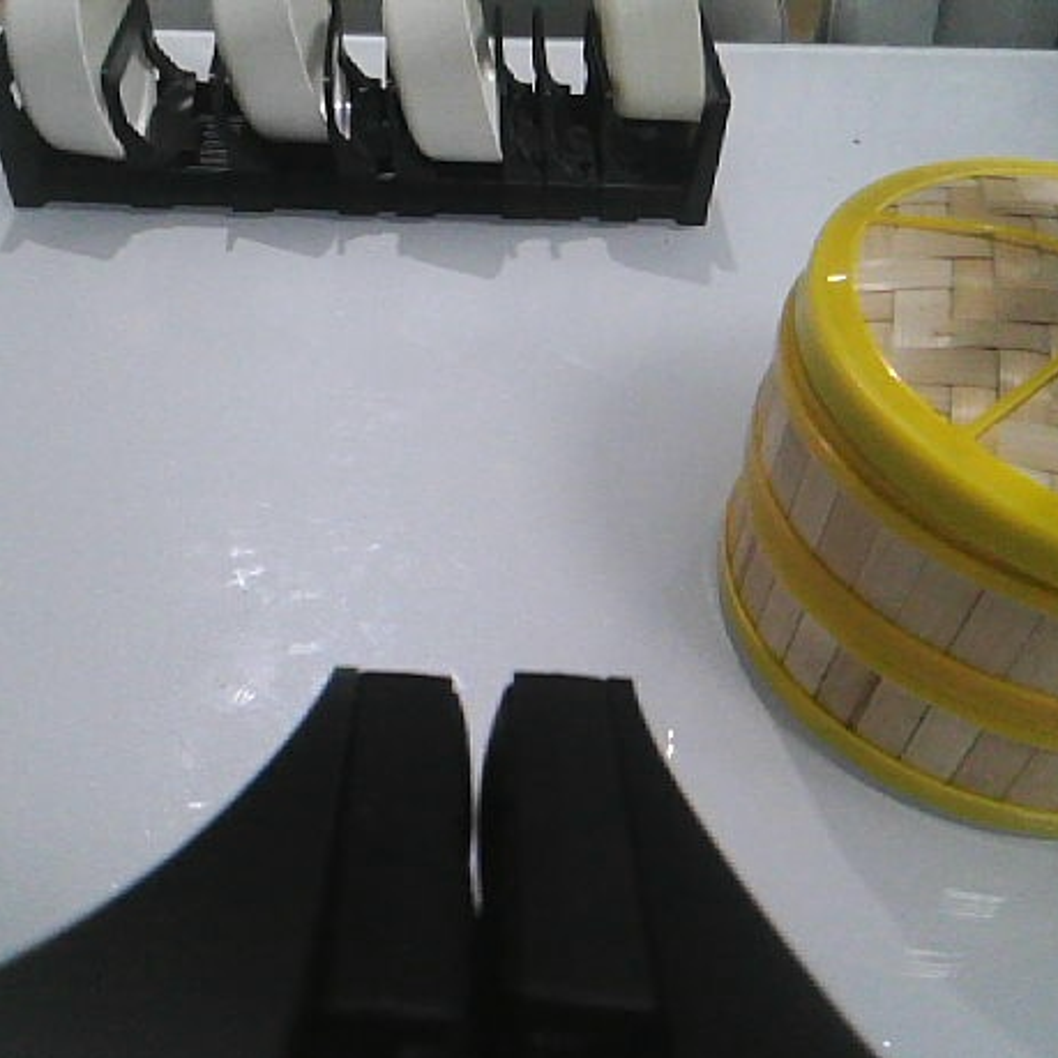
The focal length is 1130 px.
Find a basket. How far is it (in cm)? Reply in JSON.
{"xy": [971, 535], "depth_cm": 33.1}
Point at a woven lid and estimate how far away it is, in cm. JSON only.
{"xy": [992, 363], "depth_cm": 35.1}
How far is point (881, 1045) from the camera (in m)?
0.360
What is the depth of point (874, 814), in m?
0.413
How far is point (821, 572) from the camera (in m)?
0.393
